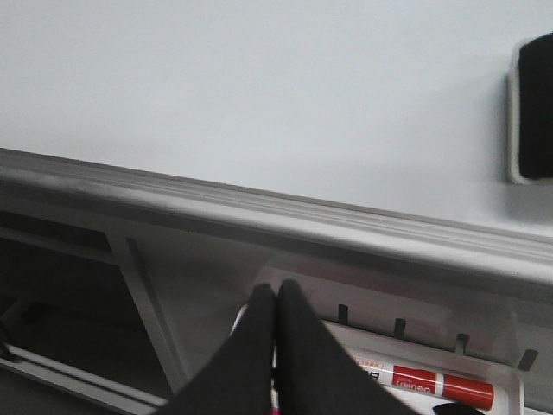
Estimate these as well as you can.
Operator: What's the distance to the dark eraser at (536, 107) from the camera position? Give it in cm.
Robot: ~16.7 cm.
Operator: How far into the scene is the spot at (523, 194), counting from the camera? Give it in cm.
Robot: ~18.7 cm.
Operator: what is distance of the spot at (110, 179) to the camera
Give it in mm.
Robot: ~243 mm.
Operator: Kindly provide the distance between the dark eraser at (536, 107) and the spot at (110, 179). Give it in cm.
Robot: ~21.3 cm.
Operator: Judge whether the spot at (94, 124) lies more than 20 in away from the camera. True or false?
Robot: False.
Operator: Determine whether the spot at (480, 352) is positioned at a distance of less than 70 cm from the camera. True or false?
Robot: True.
